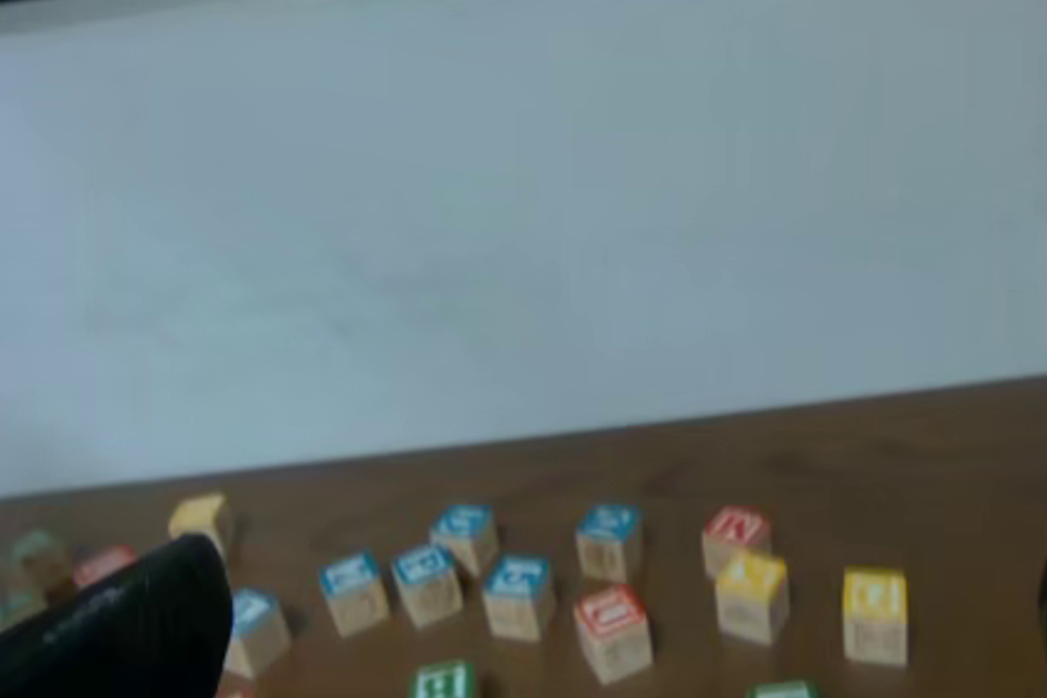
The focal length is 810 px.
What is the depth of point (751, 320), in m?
0.629
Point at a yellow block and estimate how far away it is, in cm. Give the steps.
Pixel: (877, 587)
Endpoints: (845, 595), (907, 595)
Size in pixels = 907 - 845 = 62 px
Actual size: about 3.0 cm
Distance from the camera = focal length * actual size / size in pixels = 810 * 3.0 / 62 = 39.2 cm
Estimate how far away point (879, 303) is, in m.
0.626
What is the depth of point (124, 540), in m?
0.594
